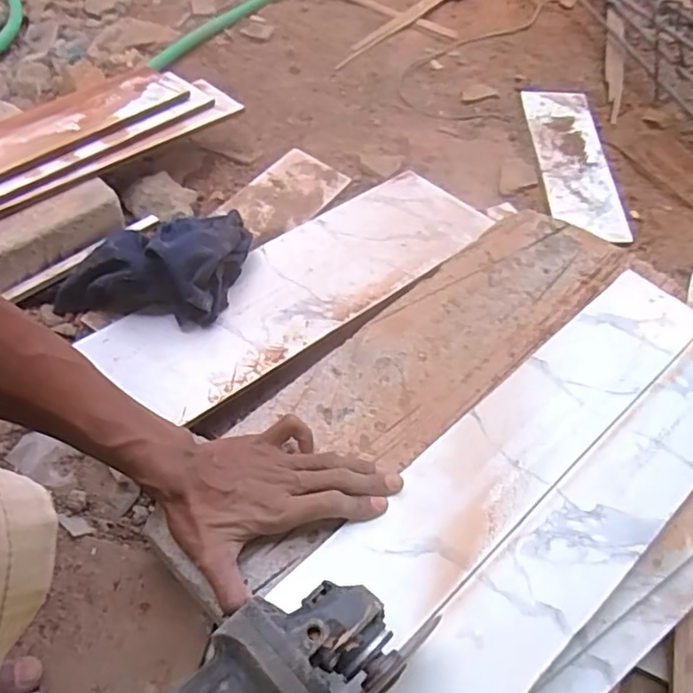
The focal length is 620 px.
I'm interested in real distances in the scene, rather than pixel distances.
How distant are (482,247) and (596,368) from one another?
173 mm

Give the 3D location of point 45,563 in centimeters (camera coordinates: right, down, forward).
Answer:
(-10.4, 7.5, 20.6)

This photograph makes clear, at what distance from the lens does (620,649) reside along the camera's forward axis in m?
0.48

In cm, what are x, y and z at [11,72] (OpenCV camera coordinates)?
(-49.5, -40.3, 90.8)

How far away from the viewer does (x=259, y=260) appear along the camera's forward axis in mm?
727

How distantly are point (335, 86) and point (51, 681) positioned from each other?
0.85 meters

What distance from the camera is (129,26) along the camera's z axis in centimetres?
97.4

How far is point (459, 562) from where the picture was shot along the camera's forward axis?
18.09 inches

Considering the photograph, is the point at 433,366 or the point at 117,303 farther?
the point at 117,303

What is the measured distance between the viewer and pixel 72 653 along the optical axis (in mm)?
486

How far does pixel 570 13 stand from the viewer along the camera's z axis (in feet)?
3.53

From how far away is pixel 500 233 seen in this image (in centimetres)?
68.0

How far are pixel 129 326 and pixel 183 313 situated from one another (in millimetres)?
63

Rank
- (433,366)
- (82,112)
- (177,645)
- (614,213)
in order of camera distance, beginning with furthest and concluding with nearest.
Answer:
(614,213), (82,112), (433,366), (177,645)

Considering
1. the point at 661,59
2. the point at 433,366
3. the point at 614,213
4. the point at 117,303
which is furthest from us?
the point at 661,59

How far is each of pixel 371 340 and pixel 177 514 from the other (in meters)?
0.24

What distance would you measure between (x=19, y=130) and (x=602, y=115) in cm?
78.9

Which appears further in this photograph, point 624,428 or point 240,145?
point 240,145

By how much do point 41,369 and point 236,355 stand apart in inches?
10.60

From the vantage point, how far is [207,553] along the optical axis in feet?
1.40

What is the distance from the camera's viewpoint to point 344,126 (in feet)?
3.02

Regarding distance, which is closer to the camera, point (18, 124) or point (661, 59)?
point (18, 124)

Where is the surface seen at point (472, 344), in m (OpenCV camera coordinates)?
(0.117, -0.001, 0.591)
